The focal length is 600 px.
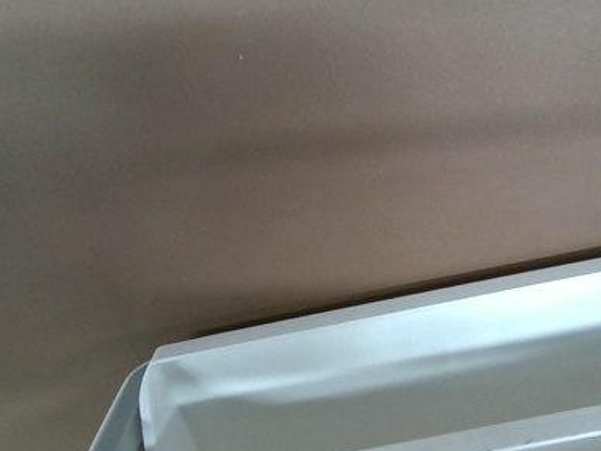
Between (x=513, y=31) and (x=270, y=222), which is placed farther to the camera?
(x=270, y=222)

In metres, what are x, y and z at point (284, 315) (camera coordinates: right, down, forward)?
(-0.007, 0.040, 0.264)

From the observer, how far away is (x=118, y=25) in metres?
0.22

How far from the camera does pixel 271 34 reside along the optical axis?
21.8cm

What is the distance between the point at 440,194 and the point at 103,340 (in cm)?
16.2

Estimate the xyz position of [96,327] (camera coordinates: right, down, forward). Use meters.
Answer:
(-0.090, 0.046, 0.271)

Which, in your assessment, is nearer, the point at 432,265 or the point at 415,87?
the point at 415,87

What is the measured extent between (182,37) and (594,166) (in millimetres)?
161

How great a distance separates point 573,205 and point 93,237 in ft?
0.64

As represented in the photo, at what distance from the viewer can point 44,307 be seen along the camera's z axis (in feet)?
0.88

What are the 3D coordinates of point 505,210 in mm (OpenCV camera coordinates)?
(83, -6, 239)

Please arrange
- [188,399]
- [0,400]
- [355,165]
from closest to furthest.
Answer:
[355,165], [188,399], [0,400]

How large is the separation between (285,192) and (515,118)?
0.09 metres

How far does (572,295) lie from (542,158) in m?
0.06

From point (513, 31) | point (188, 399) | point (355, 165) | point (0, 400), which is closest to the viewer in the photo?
point (513, 31)

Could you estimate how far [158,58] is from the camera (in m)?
0.22

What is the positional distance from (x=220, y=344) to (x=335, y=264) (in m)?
0.06

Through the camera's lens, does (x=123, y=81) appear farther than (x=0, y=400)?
No

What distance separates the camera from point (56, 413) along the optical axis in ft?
0.96

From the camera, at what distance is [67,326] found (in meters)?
0.27

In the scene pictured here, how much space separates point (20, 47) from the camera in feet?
0.73

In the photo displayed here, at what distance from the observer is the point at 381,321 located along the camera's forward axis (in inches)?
9.47

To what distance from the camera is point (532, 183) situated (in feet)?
0.77
